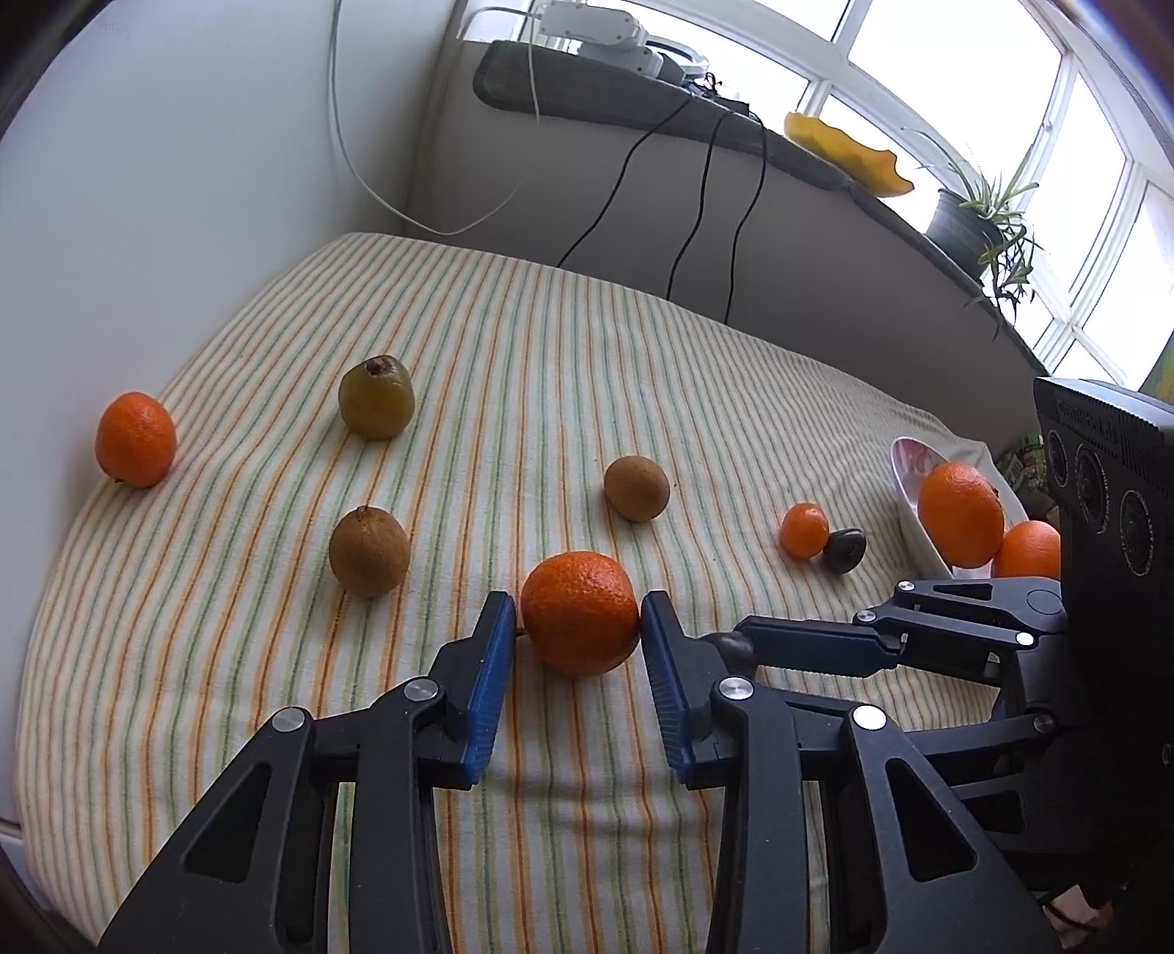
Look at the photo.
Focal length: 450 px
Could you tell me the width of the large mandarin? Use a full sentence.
The width across the large mandarin works out to 31 mm.
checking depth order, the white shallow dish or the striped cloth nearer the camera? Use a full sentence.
Between the white shallow dish and the striped cloth, the one that comes first in depth is the striped cloth.
